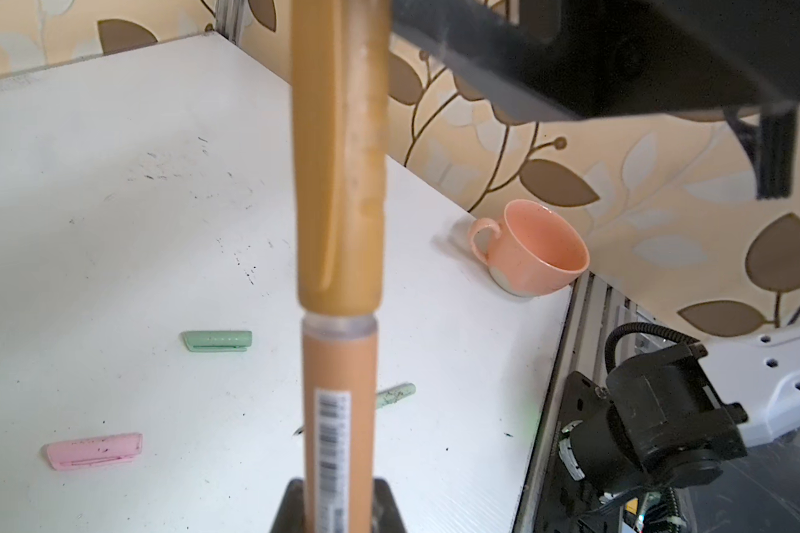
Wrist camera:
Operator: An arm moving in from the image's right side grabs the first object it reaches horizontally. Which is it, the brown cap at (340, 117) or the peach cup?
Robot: the peach cup
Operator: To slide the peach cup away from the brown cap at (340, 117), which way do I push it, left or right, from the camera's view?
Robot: right
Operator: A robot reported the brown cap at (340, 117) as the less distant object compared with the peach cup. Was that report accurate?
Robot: yes
